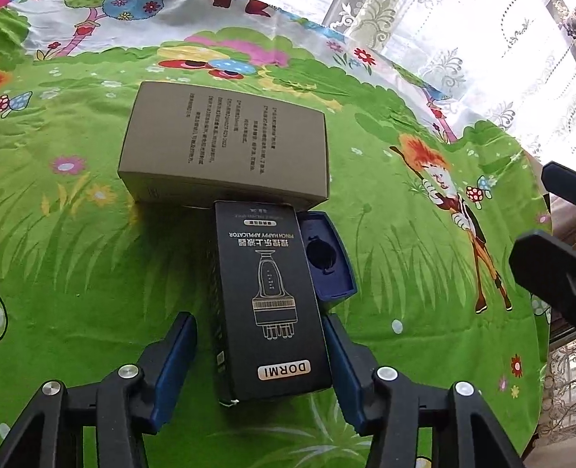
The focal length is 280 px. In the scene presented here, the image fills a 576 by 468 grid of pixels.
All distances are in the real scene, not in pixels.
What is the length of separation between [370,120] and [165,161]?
299 millimetres

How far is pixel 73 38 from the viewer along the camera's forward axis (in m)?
0.215

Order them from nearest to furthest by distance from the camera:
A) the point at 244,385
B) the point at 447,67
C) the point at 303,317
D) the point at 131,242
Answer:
the point at 244,385
the point at 303,317
the point at 131,242
the point at 447,67

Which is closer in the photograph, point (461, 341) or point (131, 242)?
point (131, 242)

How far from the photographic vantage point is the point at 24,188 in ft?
0.368

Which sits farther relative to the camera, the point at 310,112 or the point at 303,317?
the point at 310,112

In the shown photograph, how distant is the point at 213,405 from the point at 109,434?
2.79 inches

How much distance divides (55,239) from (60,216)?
0.050ft

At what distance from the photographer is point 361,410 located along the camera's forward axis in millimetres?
65

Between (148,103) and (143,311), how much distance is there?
9.7 centimetres

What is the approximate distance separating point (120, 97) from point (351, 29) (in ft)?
1.416

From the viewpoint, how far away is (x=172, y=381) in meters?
0.074

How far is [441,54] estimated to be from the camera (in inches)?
16.74

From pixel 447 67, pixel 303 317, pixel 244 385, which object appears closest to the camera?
pixel 244 385

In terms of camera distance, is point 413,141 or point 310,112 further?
point 413,141

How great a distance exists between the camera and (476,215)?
328 millimetres

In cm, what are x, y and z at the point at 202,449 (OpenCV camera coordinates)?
(-3.5, 9.4, 9.1)

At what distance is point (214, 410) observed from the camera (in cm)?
10.3

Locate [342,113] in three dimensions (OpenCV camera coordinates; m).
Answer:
(0.066, -0.142, 0.303)

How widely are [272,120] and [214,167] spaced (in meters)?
0.038

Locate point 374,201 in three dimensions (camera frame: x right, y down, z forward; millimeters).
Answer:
(74, -27, 228)

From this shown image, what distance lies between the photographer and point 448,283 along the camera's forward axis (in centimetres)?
21.6

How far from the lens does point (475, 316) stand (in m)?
0.211
